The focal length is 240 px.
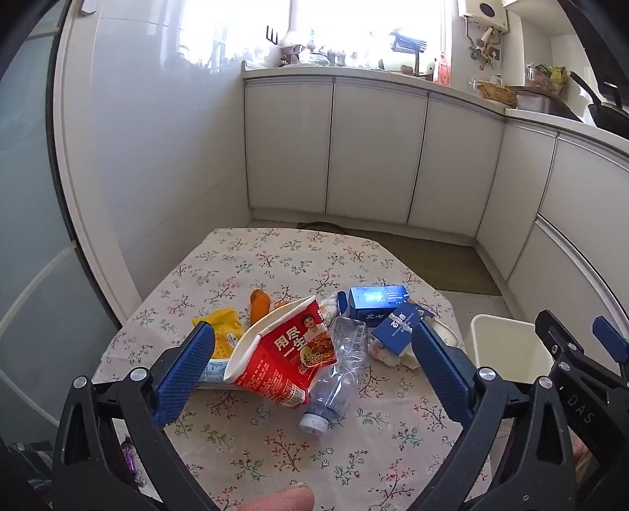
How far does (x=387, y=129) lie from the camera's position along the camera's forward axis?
881 millimetres

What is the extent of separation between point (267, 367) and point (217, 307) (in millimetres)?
219

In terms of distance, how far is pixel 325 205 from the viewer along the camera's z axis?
3.722 ft

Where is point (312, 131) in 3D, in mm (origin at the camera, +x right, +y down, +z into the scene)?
(-8, -538, 943)

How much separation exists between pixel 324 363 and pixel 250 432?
0.435 ft

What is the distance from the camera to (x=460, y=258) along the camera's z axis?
102.9cm

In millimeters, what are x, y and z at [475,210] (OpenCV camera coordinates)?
(792, -227, 991)

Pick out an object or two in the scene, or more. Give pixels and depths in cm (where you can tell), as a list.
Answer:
- yellow wrapper (222,326): 34.3 cm
- crushed red noodle cup (283,354): 26.1 cm
- clear plastic bottle (338,370)
- floral table (275,444): 22.4 cm
- white wall (149,157): 48.9 cm

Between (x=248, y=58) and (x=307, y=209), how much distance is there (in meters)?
0.813

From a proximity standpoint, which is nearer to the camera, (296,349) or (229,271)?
(296,349)

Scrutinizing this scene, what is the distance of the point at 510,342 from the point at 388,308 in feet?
1.140

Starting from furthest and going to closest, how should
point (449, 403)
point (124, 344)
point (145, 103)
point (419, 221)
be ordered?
point (419, 221) > point (145, 103) > point (124, 344) > point (449, 403)

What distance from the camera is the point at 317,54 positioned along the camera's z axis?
1039 millimetres

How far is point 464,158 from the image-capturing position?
870 mm

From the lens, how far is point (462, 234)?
107.6 centimetres

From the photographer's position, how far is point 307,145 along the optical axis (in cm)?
98.1

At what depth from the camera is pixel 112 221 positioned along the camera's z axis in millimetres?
407

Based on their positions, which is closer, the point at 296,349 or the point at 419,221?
the point at 296,349
